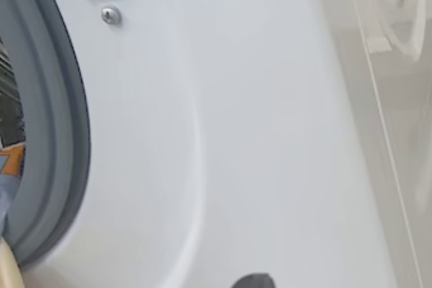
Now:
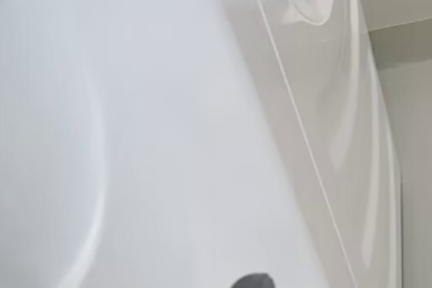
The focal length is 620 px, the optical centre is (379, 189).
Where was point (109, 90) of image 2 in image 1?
[214, 127]
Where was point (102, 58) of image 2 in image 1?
[212, 96]
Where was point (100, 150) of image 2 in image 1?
[198, 184]
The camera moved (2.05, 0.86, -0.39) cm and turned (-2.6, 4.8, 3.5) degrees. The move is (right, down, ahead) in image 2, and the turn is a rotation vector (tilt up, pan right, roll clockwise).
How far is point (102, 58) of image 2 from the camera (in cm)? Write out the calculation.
Same point in image 1: (212, 96)
Lens distortion: small
Without the rotation = (212, 96) rotated by (2.6, -4.8, -3.5) degrees = (147, 76)
Disparity in x = 147 - 102 = 45 px
Pixels from centre = 147 - 379 = -232 px
Depth = (focal length * move right - pixels from centre * move ahead) / disparity = (620 * 2.05 - (-232) * (-0.39)) / 45 = (1271 - 90.48) / 45 = 1180.52 / 45 = 26.2 cm
